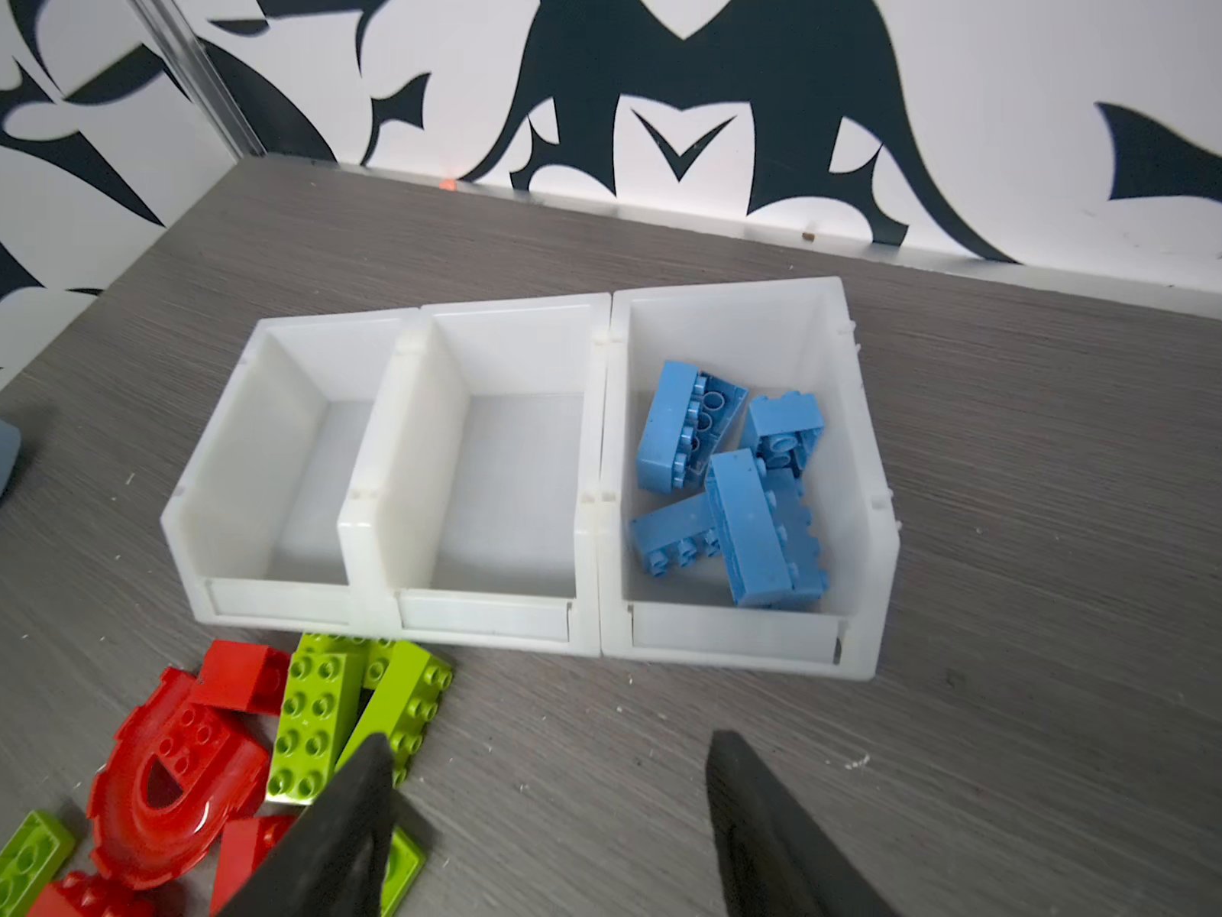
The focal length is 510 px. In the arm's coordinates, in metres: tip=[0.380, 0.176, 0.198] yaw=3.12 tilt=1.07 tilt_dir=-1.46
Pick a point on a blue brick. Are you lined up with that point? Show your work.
Blue brick: pixel (695, 403)
Spot straight below the gripper: (634, 798)
Error right in the picture ≈ 0.053 m
Error up in the picture ≈ 0.168 m
Picture right, in the arm's axes = (cos(yaw), sin(yaw)) = (cos(3.12), sin(3.12)) = (-1.000, 0.022)
Picture up, in the arm's axes = (-sin(yaw), cos(yaw)) = (-0.022, -1.000)
Move = error right × picture right + error up × picture up = 0.053 × (-1.000, 0.022) + 0.168 × (-0.022, -1.000) = (-0.057, -0.167) m
Target = tip + move = (0.380, 0.176) + (-0.057, -0.167) = (0.323, 0.009) m
Distance to move = √((-0.057)² + (-0.167)²) = 0.176 m
Lined up (within 0.02 m)? 0.176 ≥ 0.02, so no
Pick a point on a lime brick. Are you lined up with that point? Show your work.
Lime brick: pixel (323, 679)
Spot straight below the gripper: (634, 798)
Error right in the picture ≈ -0.146 m
Error up in the picture ≈ 0.048 m
Picture right, in the arm's axes = (cos(yaw), sin(yaw)) = (cos(3.12), sin(3.12)) = (-1.000, 0.022)
Picture up, in the arm's axes = (-sin(yaw), cos(yaw)) = (-0.022, -1.000)
Move = error right × picture right + error up × picture up = -0.146 × (-1.000, 0.022) + 0.048 × (-0.022, -1.000) = (0.145, -0.051) m
Target = tip + move = (0.380, 0.176) + (0.145, -0.051) = (0.525, 0.125) m
Distance to move = √(0.145² + (-0.051)²) = 0.154 m
Lined up (within 0.02 m)? 0.154 ≥ 0.02, so no
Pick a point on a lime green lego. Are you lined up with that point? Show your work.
Lime green lego: pixel (28, 864)
Spot straight below the gripper: (634, 798)
Error right in the picture ≈ -0.333 m
Error up in the picture ≈ -0.026 m
Picture right, in the arm's axes = (cos(yaw), sin(yaw)) = (cos(3.12), sin(3.12)) = (-1.000, 0.022)
Picture up, in the arm's axes = (-sin(yaw), cos(yaw)) = (-0.022, -1.000)
Move = error right × picture right + error up × picture up = -0.333 × (-1.000, 0.022) + (-0.026) × (-0.022, -1.000) = (0.334, 0.019) m
Target = tip + move = (0.380, 0.176) + (0.334, 0.019) = (0.714, 0.195) m
Distance to move = √(0.334² + 0.019²) = 0.335 m
Lined up (within 0.02 m)? 0.335 ≥ 0.02, so no
